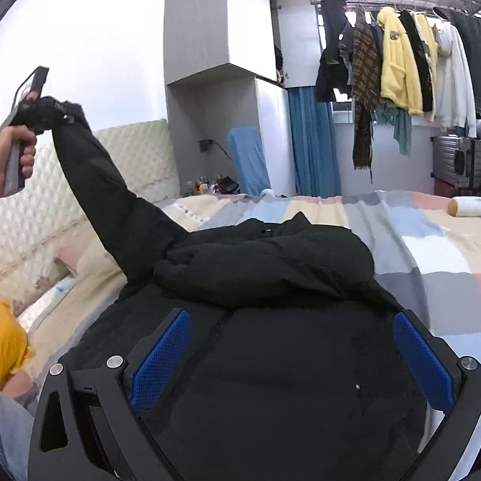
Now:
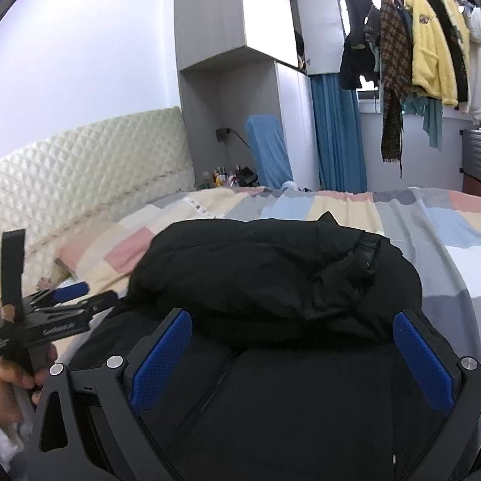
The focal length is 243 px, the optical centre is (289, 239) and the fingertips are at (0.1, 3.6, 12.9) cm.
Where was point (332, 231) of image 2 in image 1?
[304, 228]
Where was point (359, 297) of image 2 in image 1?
[329, 279]
